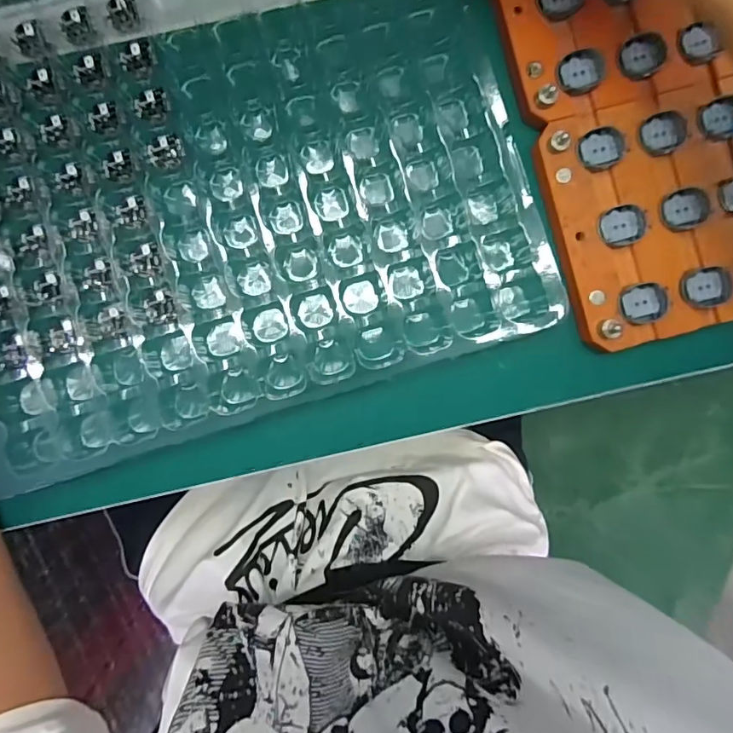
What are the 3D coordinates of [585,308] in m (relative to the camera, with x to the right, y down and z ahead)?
(0.136, -0.039, 0.321)

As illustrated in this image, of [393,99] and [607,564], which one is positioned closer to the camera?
[393,99]

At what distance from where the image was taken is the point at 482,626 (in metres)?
0.282

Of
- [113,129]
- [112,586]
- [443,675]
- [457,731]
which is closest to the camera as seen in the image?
[457,731]

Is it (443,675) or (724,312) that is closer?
(443,675)

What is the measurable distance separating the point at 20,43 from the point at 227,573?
1.374 feet

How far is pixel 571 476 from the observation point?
3.616 ft

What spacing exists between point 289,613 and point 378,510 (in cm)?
14.5

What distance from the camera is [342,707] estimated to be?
0.910 ft

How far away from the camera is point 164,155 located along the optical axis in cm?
30.7

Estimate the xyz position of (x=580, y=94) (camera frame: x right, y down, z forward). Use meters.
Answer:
(0.135, -0.176, 0.313)

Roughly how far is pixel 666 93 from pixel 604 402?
82.9cm

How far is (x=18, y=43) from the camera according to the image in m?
0.290

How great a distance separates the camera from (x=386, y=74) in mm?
314

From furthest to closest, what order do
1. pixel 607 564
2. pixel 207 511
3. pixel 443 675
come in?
pixel 607 564 > pixel 207 511 > pixel 443 675

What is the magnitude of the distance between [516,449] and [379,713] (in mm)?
310

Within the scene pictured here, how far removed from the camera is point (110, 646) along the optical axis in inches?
23.33

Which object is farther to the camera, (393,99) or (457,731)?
(393,99)

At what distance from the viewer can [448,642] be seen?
31.6 cm

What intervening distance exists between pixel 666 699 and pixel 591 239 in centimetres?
23.4

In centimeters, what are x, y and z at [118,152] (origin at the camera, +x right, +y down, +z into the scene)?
(-16.3, -14.1, 30.4)

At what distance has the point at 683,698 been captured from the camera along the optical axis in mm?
201

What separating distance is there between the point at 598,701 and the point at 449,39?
0.363m
